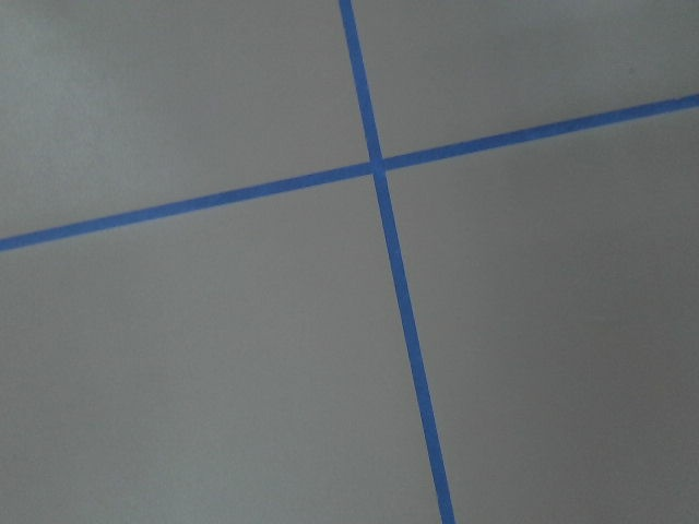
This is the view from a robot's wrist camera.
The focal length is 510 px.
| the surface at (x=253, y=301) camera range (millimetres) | 394 |
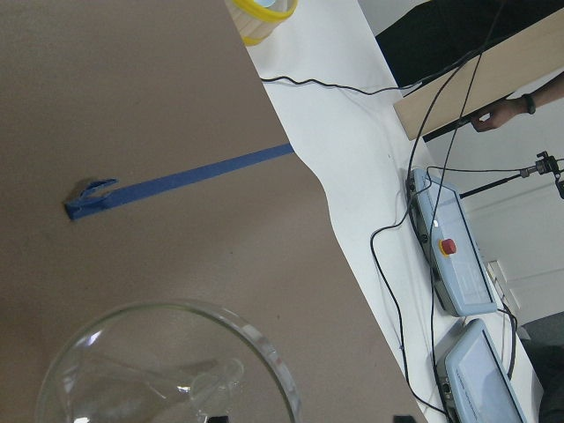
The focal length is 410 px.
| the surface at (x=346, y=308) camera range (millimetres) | 366 |
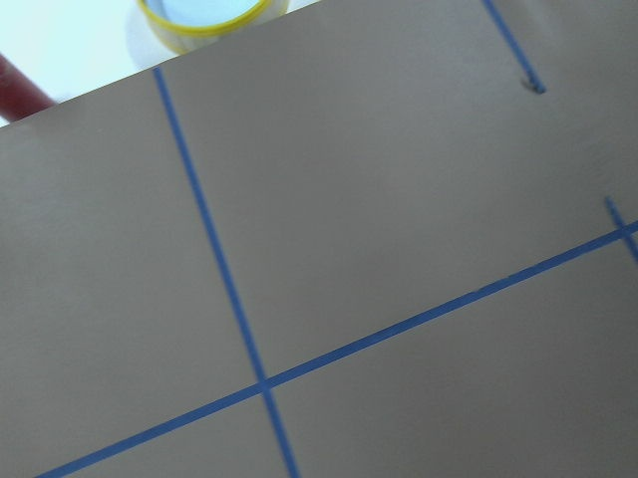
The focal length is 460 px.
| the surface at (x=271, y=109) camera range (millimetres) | 533 |
